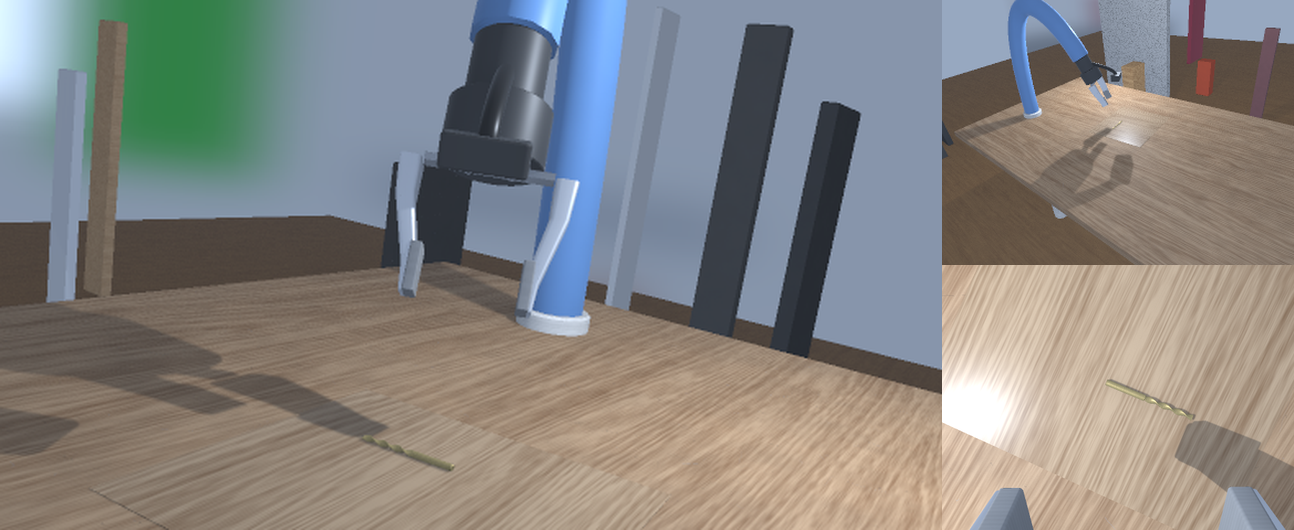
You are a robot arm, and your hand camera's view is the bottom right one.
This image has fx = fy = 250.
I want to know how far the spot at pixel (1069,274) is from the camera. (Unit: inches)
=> 7.8 inches or so.
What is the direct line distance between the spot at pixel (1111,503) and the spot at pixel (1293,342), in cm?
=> I get 19.5 centimetres.
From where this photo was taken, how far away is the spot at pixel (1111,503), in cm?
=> About 20.5 centimetres from the camera.
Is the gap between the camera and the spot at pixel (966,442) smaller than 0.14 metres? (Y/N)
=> N
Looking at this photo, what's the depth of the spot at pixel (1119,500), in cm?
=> The depth is 20.4 centimetres.
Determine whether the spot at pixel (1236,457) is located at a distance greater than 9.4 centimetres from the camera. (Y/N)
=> Y
